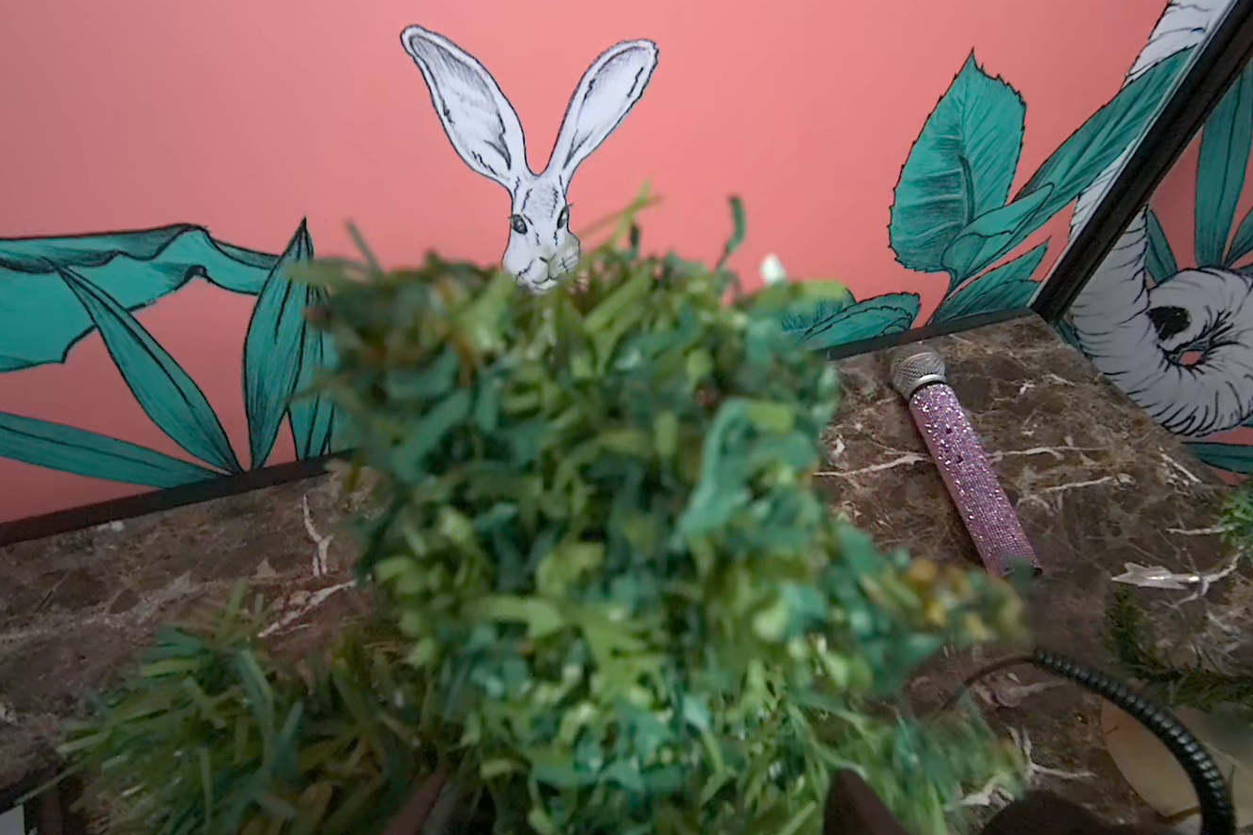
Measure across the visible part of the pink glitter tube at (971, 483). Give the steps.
Real size ≈ 21.6 cm
Endpoints: (909, 354), (1013, 569)
Apparent size = √((1013 − 909)² + (569 − 354)²) = 239 px
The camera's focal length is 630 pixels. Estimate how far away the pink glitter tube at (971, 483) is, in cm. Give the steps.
Depth = focal length × real size ÷ apparent size = 630 × 21.6 ÷ 239 = 56.9 cm
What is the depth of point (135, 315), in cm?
40.5
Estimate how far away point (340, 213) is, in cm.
41.5
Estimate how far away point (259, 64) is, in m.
0.346
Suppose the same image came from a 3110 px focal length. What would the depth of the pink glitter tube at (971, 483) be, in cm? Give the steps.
Depth = focal length × real size ÷ apparent size = 3110 × 21.6 ÷ 239 = 281.1 cm
